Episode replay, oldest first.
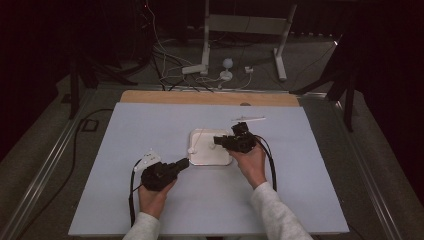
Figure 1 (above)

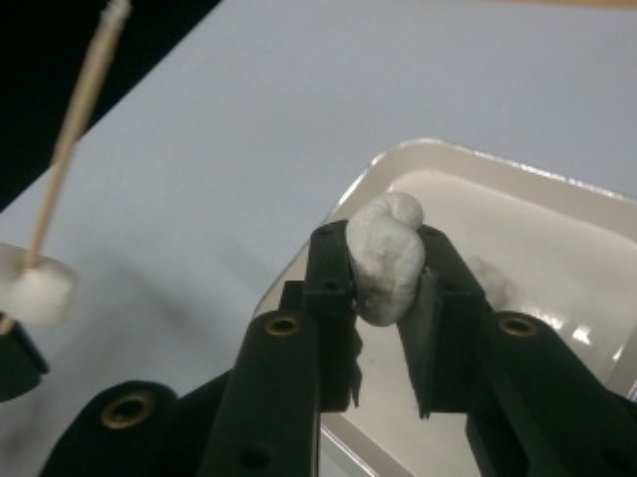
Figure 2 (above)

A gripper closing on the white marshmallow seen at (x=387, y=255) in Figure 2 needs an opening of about 0.6 inches.
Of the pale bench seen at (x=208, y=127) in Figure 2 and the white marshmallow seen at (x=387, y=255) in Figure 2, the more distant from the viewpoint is the pale bench.
